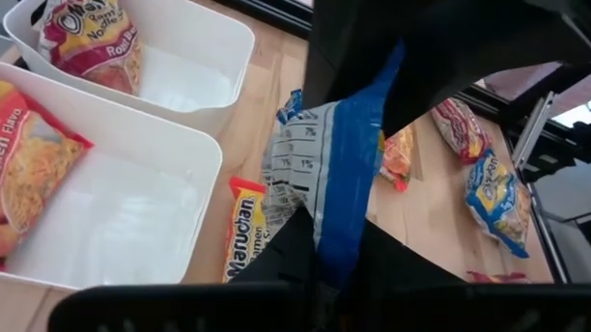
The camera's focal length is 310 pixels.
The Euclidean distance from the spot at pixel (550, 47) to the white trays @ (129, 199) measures 31.7 centimetres.
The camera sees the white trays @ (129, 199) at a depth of 29.6 centimetres.
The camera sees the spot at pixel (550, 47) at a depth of 8.4 centimetres.
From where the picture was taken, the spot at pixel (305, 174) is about 8.8 centimetres away.
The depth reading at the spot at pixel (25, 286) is 23.8 centimetres.
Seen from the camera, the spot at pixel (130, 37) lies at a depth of 33.3 centimetres.
